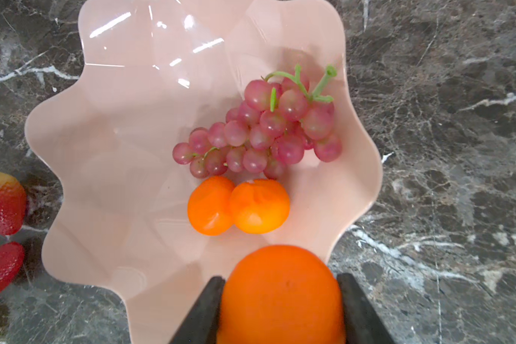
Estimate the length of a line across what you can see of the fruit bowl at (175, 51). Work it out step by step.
Real size ≈ 23.9 cm
Opposite edges: (55, 218), (344, 50)
Size in the image = √((344 − 55)² + (218 − 50)²) = 334 px
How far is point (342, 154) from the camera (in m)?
0.16
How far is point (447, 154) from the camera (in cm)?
19.9
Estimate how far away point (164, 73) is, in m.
0.23
